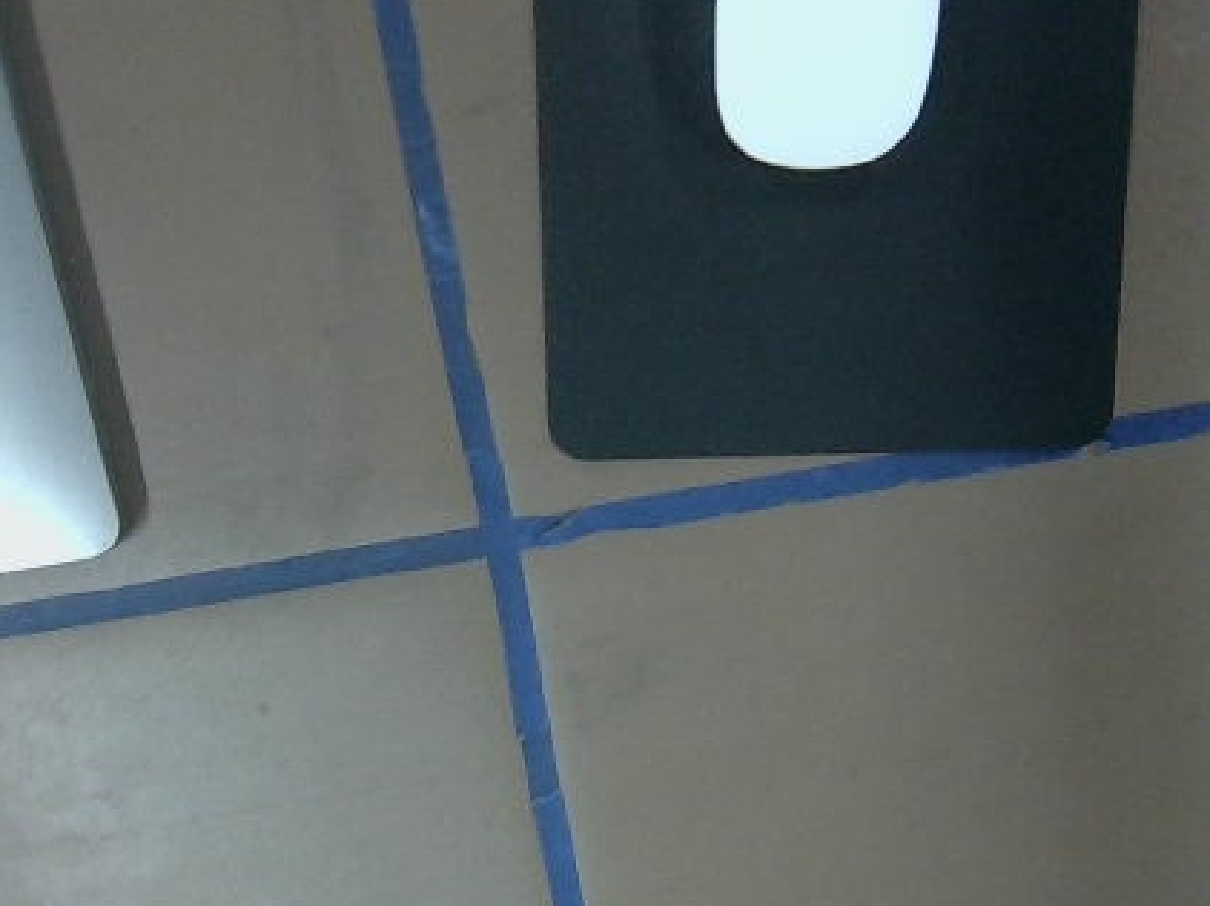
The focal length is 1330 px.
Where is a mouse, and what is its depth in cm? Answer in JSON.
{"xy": [830, 53], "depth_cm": 35.2}
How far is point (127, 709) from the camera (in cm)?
41.0
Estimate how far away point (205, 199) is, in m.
0.37
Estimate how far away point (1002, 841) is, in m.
0.42
